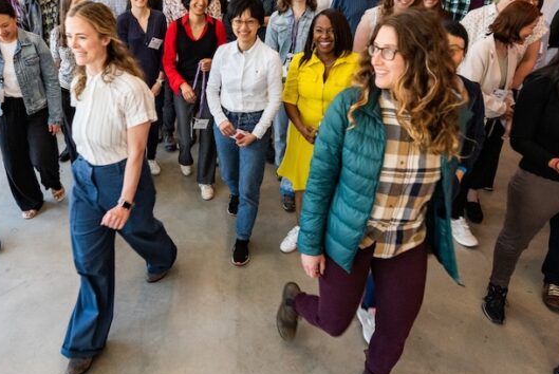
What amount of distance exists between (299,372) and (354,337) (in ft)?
1.32

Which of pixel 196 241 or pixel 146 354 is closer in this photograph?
pixel 146 354

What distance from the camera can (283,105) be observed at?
9.57 ft

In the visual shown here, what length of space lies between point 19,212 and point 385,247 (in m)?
2.98

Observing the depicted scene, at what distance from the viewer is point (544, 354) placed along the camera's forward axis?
8.59ft

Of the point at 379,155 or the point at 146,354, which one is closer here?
the point at 379,155

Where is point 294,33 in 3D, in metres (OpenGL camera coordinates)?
(0.11, 1.30, -3.57)

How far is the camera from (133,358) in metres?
2.31

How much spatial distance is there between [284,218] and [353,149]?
203cm

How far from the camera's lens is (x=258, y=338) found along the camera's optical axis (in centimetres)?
251

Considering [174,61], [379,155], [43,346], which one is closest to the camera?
[379,155]

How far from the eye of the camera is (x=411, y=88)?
1528mm

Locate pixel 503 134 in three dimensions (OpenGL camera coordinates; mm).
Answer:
(1670, 418, -3502)

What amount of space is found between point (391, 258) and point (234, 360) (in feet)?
3.49

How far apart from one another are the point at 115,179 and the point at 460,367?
2.02 meters

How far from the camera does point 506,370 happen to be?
250cm

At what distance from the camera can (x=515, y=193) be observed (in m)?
2.49

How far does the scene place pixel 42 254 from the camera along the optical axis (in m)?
2.94

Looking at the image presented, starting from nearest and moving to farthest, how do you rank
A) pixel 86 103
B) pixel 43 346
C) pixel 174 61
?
pixel 86 103 → pixel 43 346 → pixel 174 61

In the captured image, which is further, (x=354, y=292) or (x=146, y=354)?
(x=146, y=354)

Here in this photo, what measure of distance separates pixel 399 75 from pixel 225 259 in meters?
1.96

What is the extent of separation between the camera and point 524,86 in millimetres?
2232

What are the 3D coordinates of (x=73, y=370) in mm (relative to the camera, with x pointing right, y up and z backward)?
(-1035, -907, -2144)
